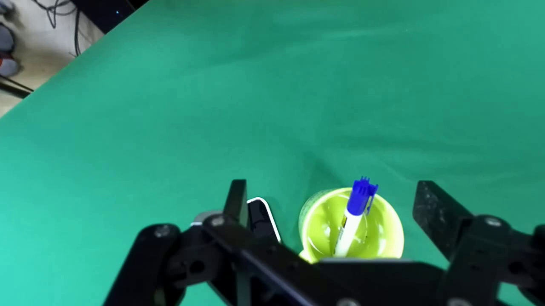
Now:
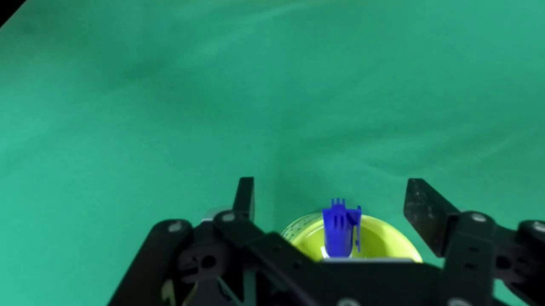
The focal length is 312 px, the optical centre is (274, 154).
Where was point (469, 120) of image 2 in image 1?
[475, 153]
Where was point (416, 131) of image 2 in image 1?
[431, 151]
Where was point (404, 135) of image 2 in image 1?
[421, 151]
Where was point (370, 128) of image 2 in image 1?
[397, 139]
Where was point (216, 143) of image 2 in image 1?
[281, 120]
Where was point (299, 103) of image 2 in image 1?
[349, 107]
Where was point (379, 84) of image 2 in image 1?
[413, 108]
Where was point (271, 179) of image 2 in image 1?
[314, 157]
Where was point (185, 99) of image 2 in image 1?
[267, 83]
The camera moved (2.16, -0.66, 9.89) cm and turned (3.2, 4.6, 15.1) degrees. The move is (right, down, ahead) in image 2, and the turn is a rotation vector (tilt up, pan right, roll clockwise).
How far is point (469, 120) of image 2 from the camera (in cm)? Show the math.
Match in image 1: (475, 153)
Lens distortion: small
Without the rotation = (475, 153) rotated by (-3.2, -4.6, -15.1) degrees = (436, 123)
Parallax in x = 436 - 469 = -33 px
Pixels from centre = 436 - 274 = 162 px
Depth = (focal length * move right - pixels from centre * move ahead) / parallax = (312 * 2.16 - 162 * 9.89) / (-33) = (673.92 - 1602.18) / (-33) = -928.26 / (-33) = 28.1 cm
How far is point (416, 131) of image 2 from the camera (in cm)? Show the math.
Match in image 1: (431, 151)
Lens distortion: small
Without the rotation = (431, 151) rotated by (-3.2, -4.6, -15.1) degrees = (397, 132)
Parallax in x = 397 - 416 = -19 px
Pixels from centre = 397 - 274 = 123 px
Depth = (focal length * move right - pixels from centre * move ahead) / parallax = (312 * 2.16 - 123 * 9.89) / (-19) = (673.92 - 1216.47) / (-19) = -542.55 / (-19) = 28.6 cm
